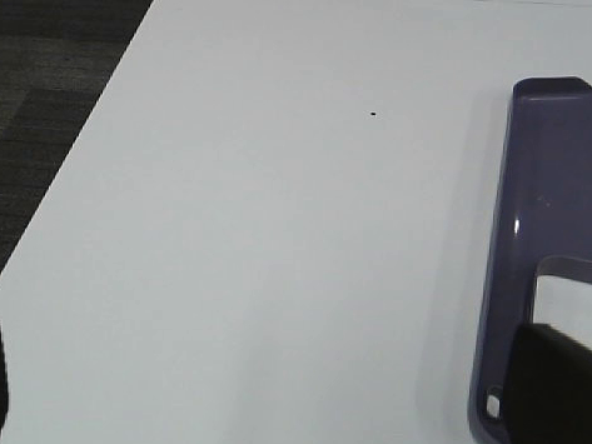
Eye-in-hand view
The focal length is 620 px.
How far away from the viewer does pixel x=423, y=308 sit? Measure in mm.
420mm
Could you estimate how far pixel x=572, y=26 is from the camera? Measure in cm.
62.0cm
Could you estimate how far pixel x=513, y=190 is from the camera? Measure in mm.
476mm
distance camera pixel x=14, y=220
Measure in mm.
1492mm
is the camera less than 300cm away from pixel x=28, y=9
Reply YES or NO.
YES
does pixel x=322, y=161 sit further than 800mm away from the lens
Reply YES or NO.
NO
